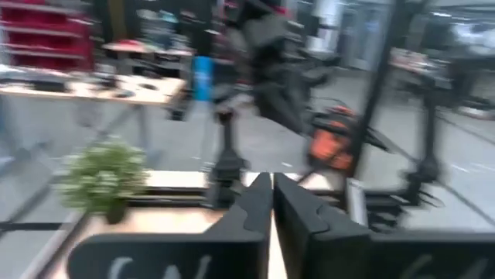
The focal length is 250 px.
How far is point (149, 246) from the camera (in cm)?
3.5
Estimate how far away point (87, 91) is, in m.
1.811
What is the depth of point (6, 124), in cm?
222.2
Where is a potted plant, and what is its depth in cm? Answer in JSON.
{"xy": [105, 175], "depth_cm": 54.6}
